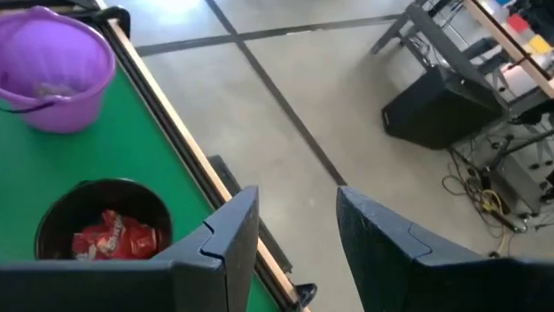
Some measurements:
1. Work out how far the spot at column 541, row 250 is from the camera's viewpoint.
I'd say 240.5 centimetres.
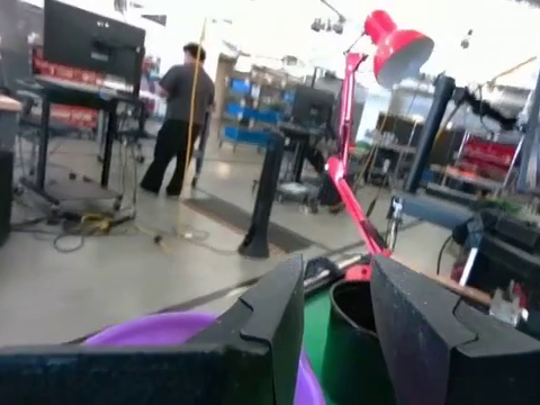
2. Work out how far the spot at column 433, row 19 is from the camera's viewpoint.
I'd say 439.4 centimetres.
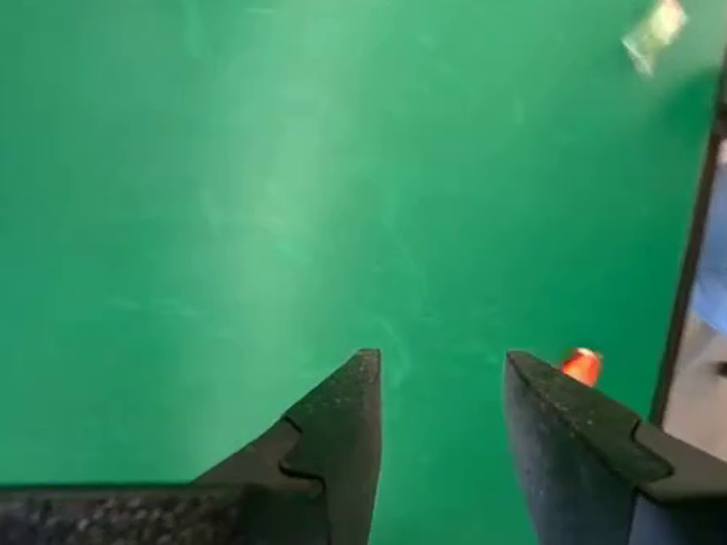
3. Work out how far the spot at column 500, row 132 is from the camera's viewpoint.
I'd say 36.0 centimetres.
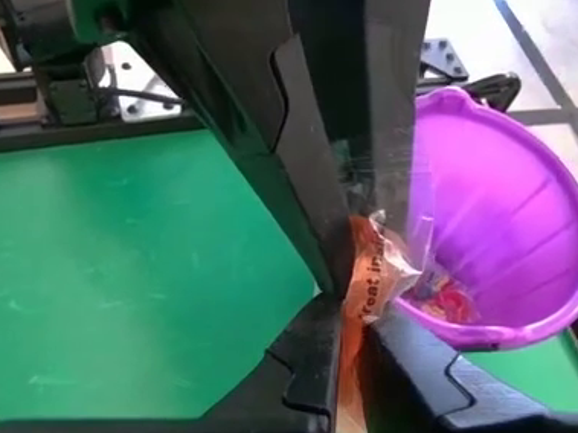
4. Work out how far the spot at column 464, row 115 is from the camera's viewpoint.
I'd say 32.5 centimetres.
